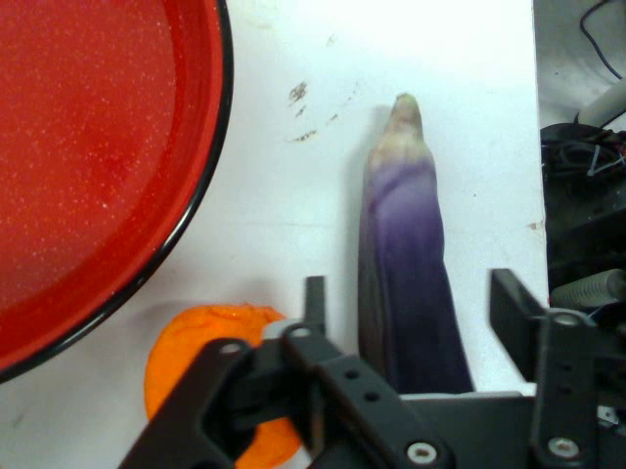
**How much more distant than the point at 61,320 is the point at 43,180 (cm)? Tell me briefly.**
It's 3.6 centimeters deeper.

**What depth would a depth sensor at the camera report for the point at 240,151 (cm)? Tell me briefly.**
It's 24.6 centimeters away.

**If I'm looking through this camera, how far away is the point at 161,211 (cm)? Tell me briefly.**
Around 21.4 centimeters.

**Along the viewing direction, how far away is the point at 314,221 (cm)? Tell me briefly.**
Maybe 24.3 centimeters.

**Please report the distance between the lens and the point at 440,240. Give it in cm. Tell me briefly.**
Its depth is about 23.5 centimeters.

